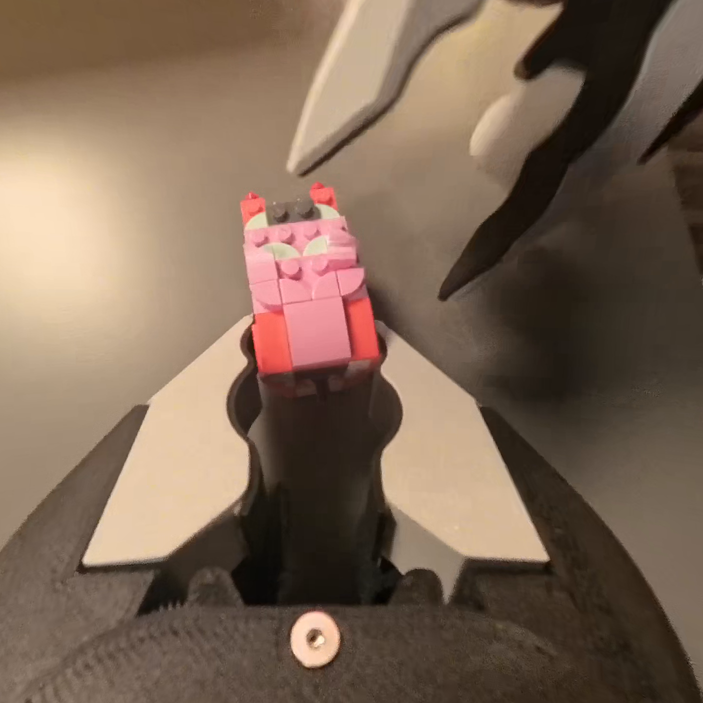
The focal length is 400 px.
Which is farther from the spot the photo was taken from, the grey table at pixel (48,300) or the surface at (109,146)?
surface at (109,146)

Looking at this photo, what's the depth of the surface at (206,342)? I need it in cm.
15

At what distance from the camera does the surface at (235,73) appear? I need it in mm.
200

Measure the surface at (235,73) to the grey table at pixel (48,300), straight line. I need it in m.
0.14

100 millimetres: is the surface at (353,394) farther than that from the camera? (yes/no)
Yes

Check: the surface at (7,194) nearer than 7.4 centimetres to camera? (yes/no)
No

